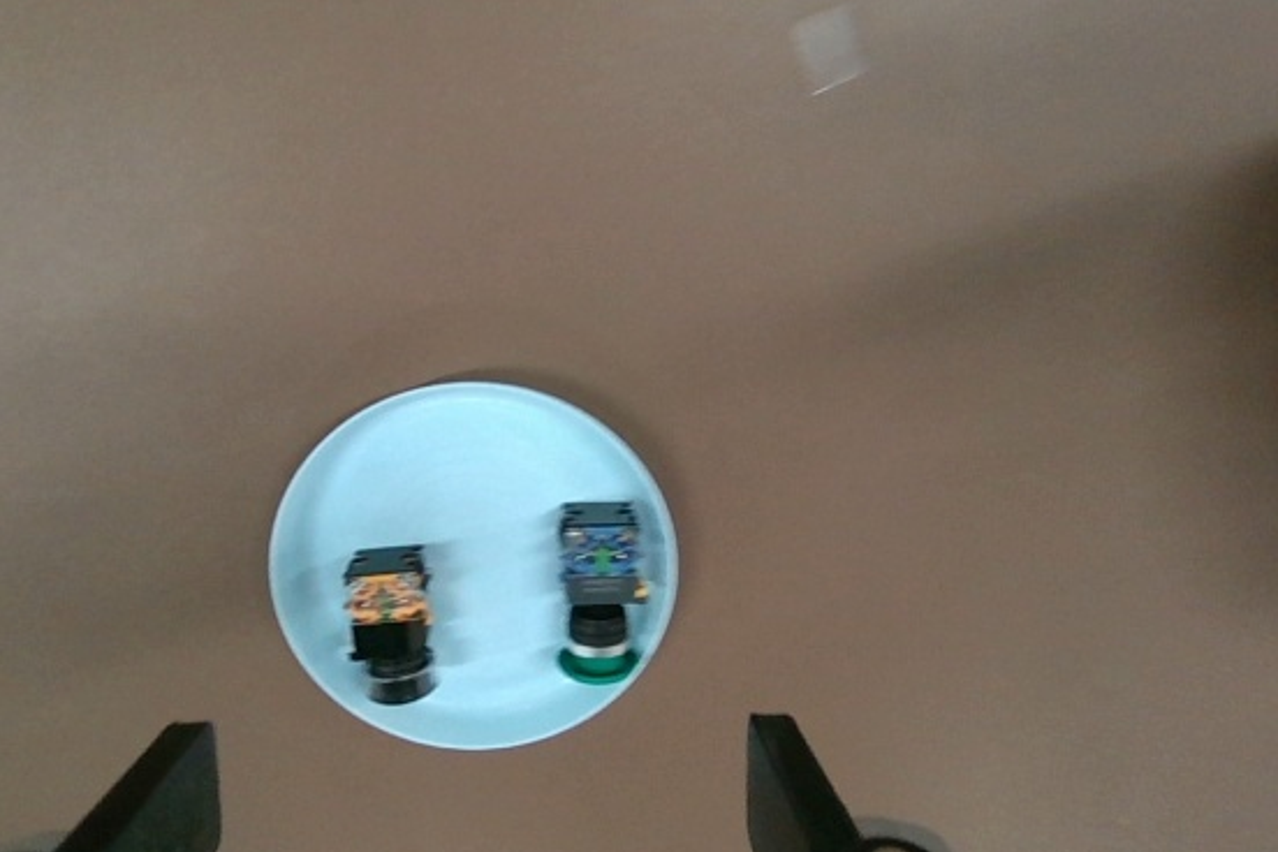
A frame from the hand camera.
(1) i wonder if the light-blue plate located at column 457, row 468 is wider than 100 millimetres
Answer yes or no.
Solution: yes
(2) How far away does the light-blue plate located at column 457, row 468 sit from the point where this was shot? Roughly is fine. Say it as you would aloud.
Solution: four hundred fourteen millimetres
